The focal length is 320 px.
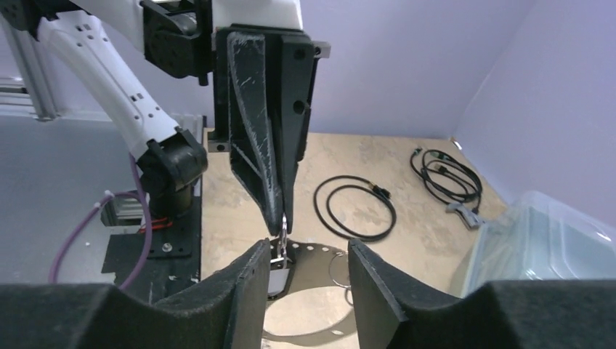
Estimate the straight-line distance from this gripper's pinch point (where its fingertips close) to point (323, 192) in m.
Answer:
0.515

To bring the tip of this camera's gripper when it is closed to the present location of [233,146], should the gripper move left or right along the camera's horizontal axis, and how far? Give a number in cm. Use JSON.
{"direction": "left", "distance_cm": 5.7}

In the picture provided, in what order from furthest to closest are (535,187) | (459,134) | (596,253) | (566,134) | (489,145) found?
1. (459,134)
2. (489,145)
3. (535,187)
4. (566,134)
5. (596,253)

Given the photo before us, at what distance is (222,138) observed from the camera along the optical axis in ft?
0.808

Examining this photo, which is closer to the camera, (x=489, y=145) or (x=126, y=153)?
(x=126, y=153)

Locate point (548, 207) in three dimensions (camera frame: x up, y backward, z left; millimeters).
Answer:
(-38, -414, -312)

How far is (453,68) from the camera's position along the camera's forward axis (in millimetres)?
828

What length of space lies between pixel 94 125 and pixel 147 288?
0.410m

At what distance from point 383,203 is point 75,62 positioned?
0.570m

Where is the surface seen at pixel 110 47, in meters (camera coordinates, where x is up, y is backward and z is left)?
(0.176, -0.419, 0.274)

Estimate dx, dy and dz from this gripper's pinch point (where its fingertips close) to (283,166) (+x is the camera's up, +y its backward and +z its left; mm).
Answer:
(34, -52, 17)

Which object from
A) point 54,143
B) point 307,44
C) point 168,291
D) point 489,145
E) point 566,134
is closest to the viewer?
point 307,44

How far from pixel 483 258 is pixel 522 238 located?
8.0cm

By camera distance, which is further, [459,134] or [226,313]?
[459,134]

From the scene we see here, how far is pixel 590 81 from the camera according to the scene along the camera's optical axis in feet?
2.075

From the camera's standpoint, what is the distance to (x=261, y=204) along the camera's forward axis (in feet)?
0.692

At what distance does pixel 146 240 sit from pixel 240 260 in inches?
14.69

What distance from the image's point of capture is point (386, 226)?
62.6 cm

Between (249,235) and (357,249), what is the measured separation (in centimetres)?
44.6

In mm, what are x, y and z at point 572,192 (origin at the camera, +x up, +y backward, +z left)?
(-29, -660, -547)

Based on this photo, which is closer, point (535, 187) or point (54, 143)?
point (54, 143)

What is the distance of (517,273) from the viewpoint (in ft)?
1.127

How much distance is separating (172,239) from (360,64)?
0.563m

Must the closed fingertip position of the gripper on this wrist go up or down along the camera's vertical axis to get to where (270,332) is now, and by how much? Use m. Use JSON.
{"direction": "down", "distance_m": 0.183}

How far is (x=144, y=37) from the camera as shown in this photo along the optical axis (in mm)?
308

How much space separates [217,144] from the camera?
244mm

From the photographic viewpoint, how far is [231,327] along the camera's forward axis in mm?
70
